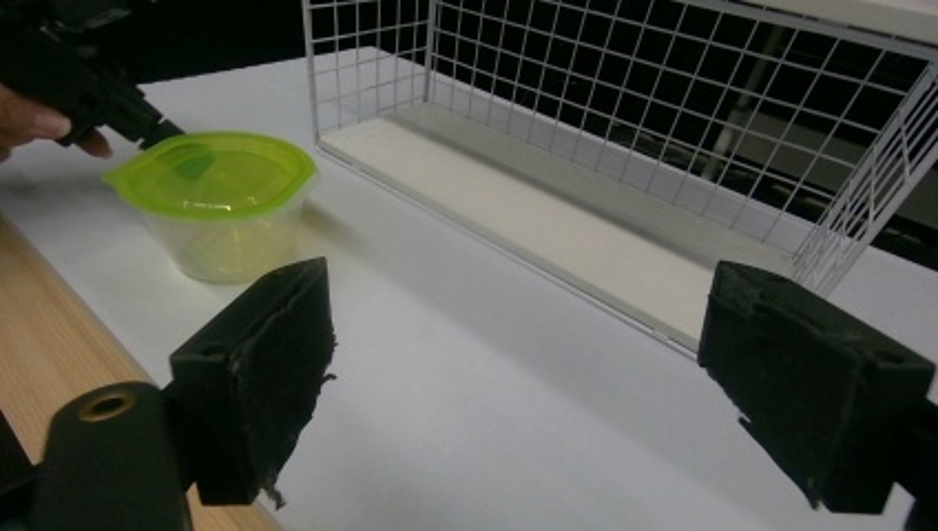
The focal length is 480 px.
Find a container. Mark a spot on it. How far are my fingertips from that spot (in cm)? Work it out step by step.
Where the fingertips would meet: at (506, 293), depth ≈ 11.2 cm
Container: at (222, 204), depth ≈ 27.1 cm
Forward = object depth − fingertip depth = 27.1 − 11.2 = 15.9 cm
Right of the fingertips ≈ -14.8 cm
Down from the fingertips ≈ -4.1 cm
Straight-line distance = √(forward² + right² + down²) = √(15.9² + (-14.8)² + (-4.1)²) = 22.1 cm
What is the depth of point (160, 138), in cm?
32.1
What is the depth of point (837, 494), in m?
0.066
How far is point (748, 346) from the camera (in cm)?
8.1
